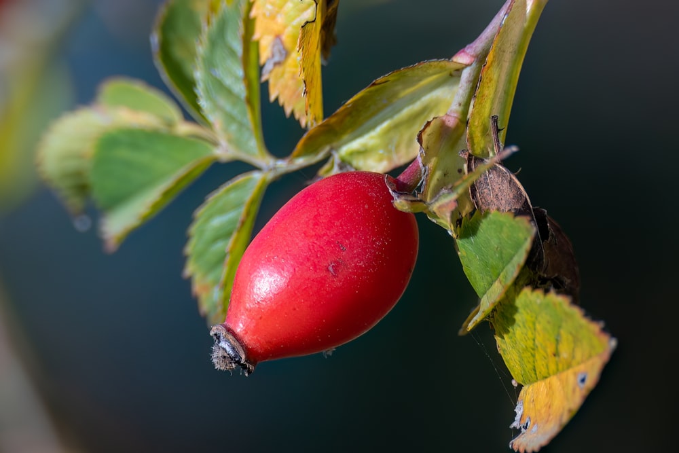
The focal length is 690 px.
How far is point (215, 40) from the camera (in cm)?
8.0
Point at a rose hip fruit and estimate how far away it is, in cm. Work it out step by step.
Location: (318, 273)
Edges: (216, 367), (391, 204)
Span in the image = √((391 - 216)² + (367 - 204)²) = 239 px
Actual span ≈ 2.0 cm
Distance from the camera = focal length × actual span / span in the image = 690 × 2.0 / 239 = 5.8 cm
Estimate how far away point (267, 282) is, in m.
0.057
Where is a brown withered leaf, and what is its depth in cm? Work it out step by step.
Location: (548, 231)
Edges: (469, 153), (578, 299)
Span in the image = √((578 - 469)² + (299 - 153)²) = 182 px
Actual span ≈ 1.4 cm
Distance from the camera = focal length × actual span / span in the image = 690 × 1.4 / 182 = 5.3 cm
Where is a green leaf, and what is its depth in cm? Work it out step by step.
Location: (385, 118)
Edges: (292, 156), (462, 66)
Span in the image = √((462 - 292)² + (156 - 66)²) = 192 px
Actual span ≈ 1.8 cm
Distance from the camera = focal length × actual span / span in the image = 690 × 1.8 / 192 = 6.5 cm
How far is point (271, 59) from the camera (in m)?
0.071
